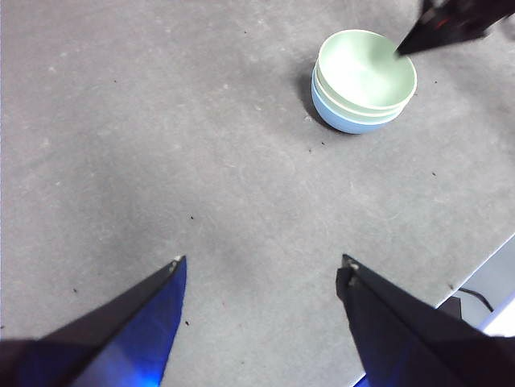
Question: Give me the width of the stacked bowls, please. (Unit: centimeters) Roughly is fine. Answer in JSON.
Answer: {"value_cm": 14}

Question: Range to the stacked bowls? (Unit: centimeters) Roughly is fine. Answer in JSON.
Answer: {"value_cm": 55}

